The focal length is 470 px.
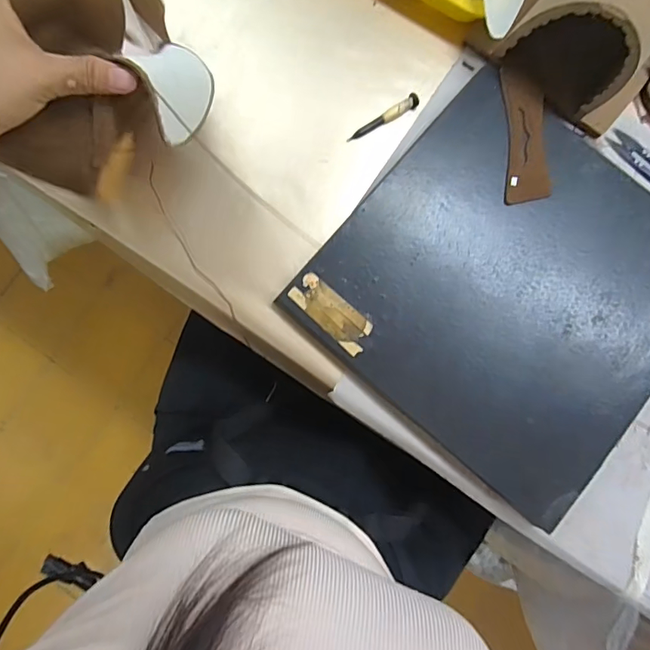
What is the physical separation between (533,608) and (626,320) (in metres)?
0.411

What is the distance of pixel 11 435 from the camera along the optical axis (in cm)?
113.2

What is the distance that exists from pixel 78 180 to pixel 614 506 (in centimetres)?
53.2

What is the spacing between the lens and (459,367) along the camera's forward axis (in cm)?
42.8

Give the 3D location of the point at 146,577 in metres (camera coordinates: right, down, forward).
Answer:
(-0.087, 0.122, 0.240)

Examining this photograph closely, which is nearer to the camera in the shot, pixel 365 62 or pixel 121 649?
pixel 121 649

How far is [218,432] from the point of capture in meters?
0.474

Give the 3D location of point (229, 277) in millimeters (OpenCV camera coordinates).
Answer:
(-91, -47, 443)

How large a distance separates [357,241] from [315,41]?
0.221 metres

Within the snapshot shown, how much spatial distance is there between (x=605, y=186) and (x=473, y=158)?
123 millimetres

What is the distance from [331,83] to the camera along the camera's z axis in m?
0.455

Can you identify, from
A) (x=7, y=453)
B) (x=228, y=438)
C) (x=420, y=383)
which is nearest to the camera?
(x=420, y=383)

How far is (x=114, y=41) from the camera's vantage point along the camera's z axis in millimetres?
270

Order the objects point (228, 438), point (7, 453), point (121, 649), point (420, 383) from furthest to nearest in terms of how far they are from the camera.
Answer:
point (7, 453) → point (228, 438) → point (420, 383) → point (121, 649)

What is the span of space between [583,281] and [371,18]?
33.3 centimetres

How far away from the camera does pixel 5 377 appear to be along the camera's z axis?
3.773 feet

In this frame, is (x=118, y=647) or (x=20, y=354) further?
(x=20, y=354)

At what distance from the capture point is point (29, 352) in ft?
3.796

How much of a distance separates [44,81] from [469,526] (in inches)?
24.35

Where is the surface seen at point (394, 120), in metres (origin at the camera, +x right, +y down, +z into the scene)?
(0.068, -0.203, 0.448)

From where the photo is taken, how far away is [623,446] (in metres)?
0.452

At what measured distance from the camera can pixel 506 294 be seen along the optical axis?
42.9cm
